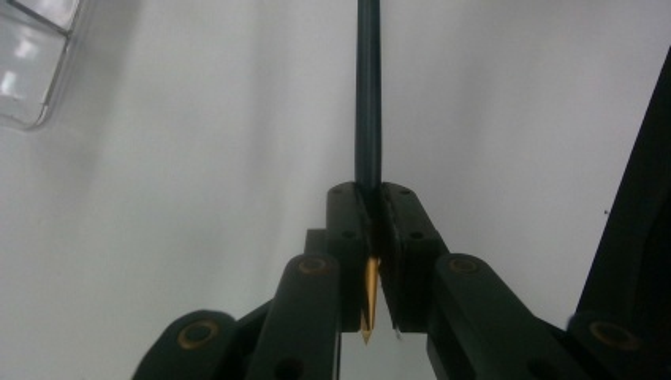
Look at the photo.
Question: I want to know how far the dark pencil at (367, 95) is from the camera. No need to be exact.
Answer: Depth: 9 cm.

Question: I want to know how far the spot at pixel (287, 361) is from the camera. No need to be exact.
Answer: Depth: 5 cm.

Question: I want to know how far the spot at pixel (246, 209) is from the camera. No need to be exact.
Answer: Depth: 16 cm.

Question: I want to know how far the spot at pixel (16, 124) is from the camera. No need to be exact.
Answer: Depth: 14 cm.

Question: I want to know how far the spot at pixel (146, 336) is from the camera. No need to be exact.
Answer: Depth: 15 cm.

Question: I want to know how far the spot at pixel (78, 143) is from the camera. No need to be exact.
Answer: Depth: 15 cm.

